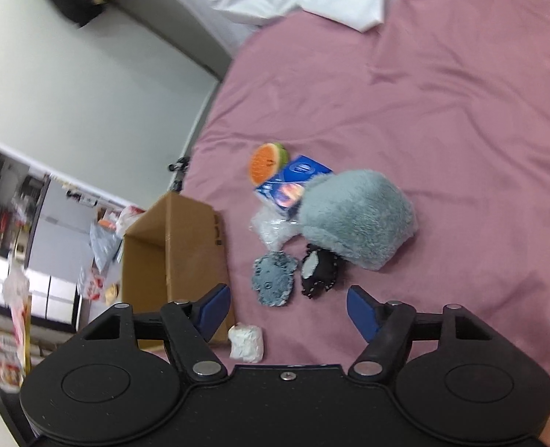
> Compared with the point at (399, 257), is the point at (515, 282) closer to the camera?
Yes
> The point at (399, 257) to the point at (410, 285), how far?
About 2.7 cm
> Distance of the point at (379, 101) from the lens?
About 28.0 cm
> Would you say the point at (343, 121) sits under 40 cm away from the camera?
Yes
